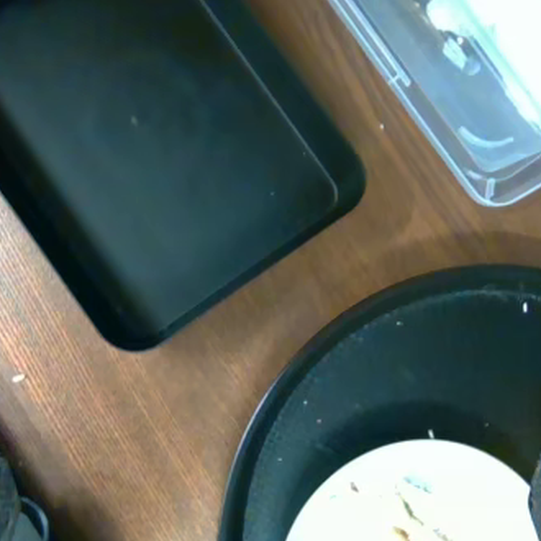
(1) To get the black rectangular tray near (163, 150) more centred, should the arm rotate the camera a bit right?
Solution: no
(2) If you covered the right half of this photo with your hand, would most of the shallow black tray near (490, 354) still be visible?
Solution: no
